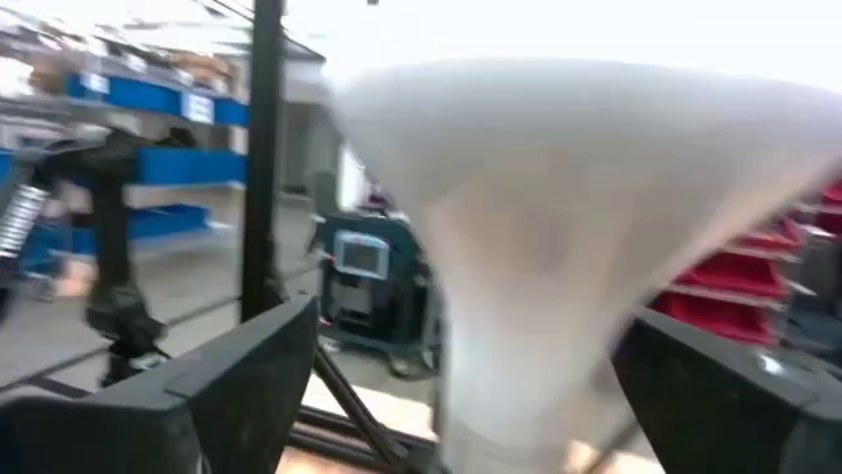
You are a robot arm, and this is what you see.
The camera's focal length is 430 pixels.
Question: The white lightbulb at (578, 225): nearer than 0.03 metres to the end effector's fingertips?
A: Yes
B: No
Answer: B

